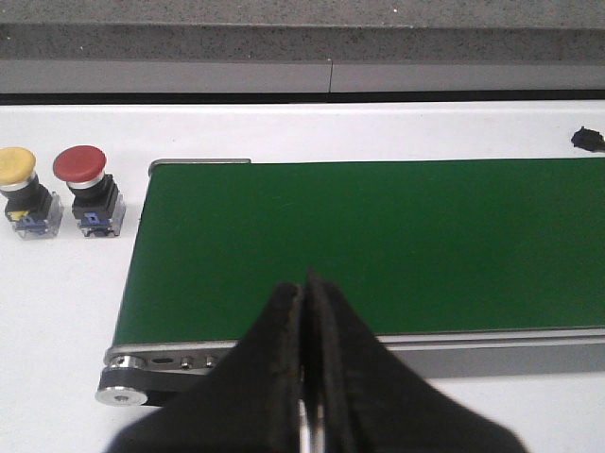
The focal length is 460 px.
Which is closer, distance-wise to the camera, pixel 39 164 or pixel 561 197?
pixel 561 197

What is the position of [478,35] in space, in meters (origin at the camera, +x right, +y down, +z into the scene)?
(0.178, -0.175, 0.477)

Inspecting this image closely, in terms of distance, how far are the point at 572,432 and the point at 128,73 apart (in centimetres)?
50.3

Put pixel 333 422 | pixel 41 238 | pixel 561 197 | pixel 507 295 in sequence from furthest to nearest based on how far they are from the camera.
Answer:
pixel 41 238, pixel 561 197, pixel 507 295, pixel 333 422

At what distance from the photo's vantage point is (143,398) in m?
0.270

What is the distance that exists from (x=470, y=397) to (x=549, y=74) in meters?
0.388

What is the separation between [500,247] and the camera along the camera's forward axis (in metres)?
0.326

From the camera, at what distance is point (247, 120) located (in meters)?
0.512

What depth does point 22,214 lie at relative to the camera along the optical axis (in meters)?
0.370

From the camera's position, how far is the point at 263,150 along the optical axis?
482 millimetres

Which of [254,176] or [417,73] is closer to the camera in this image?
[254,176]

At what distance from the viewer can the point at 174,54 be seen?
47.8 centimetres

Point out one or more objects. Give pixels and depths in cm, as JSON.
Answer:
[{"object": "green conveyor belt", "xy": [378, 245], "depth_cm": 32.3}, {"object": "red button", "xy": [86, 187], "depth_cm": 35.8}, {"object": "white table", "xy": [57, 284], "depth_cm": 36.8}, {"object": "yellow button", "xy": [21, 189], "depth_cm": 35.7}]

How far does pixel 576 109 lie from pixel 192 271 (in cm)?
48.4

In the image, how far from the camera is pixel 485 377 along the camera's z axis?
0.334m

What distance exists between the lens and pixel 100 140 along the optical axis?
1.576ft

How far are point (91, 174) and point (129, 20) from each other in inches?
7.29

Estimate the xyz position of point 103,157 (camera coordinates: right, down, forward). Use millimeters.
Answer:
(-154, -39, 361)
